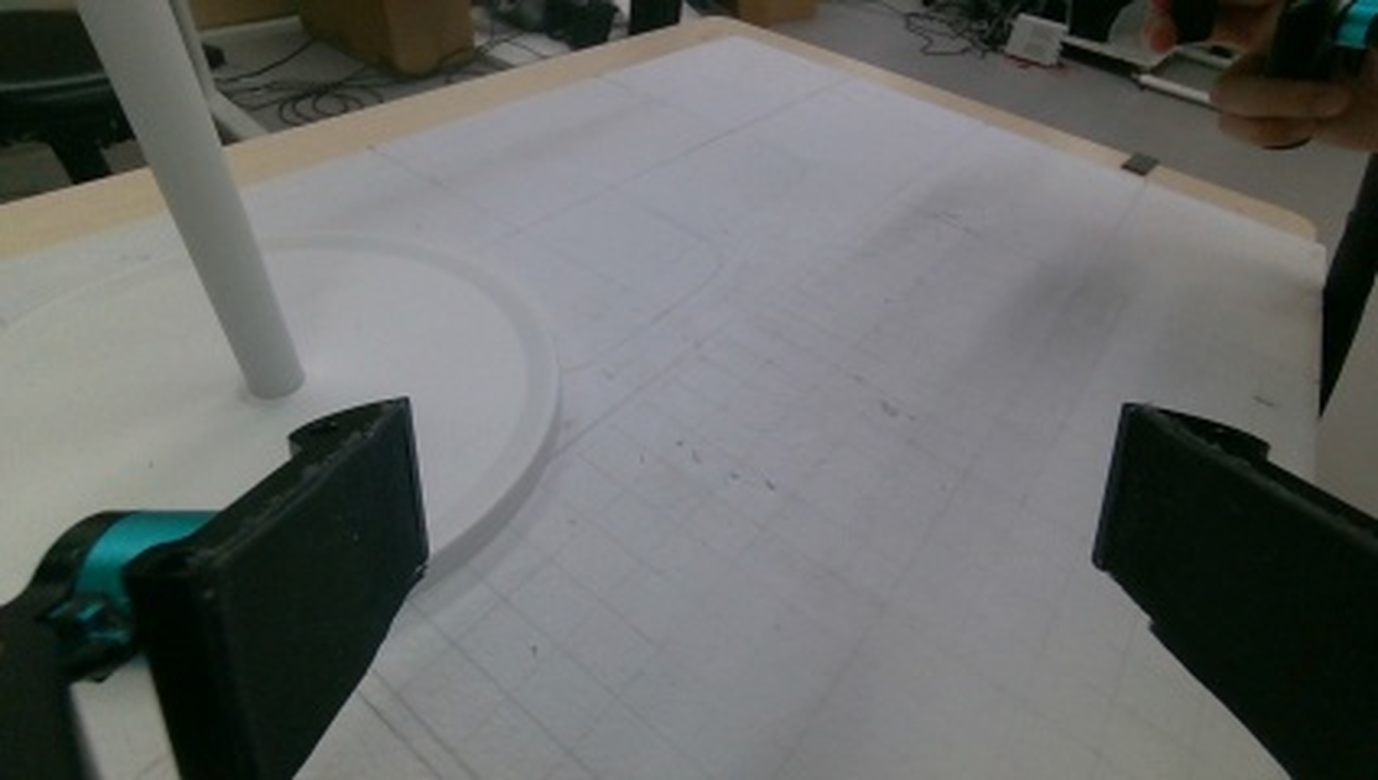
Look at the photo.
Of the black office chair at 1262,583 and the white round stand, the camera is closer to the black office chair.
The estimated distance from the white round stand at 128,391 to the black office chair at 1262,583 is 0.315 metres.
